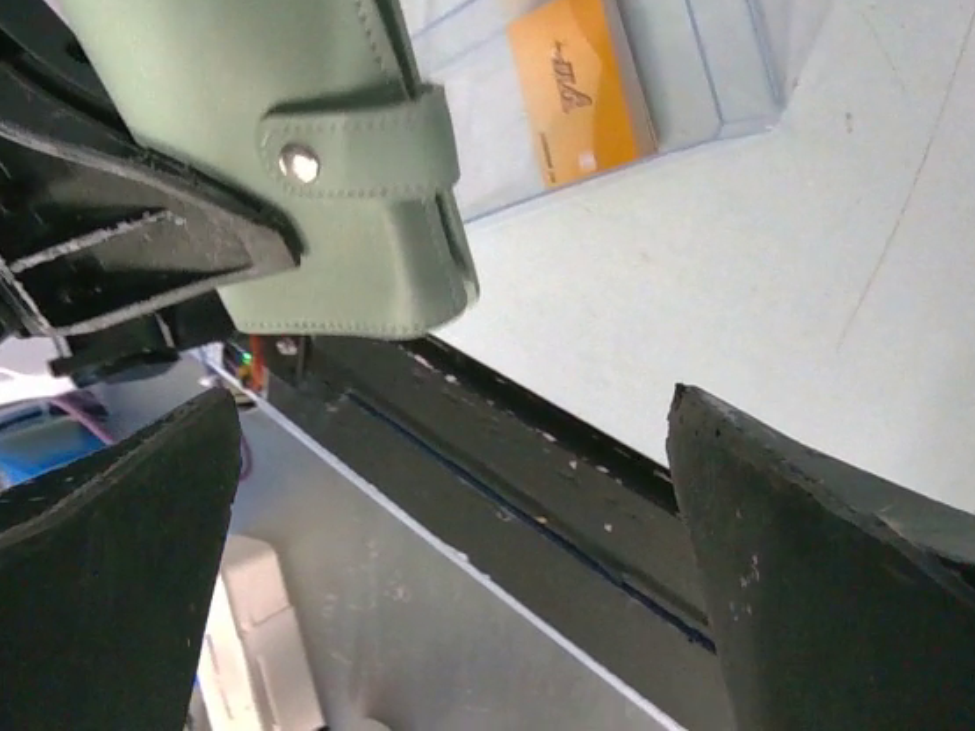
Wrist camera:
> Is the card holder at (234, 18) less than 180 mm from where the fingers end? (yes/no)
Yes.
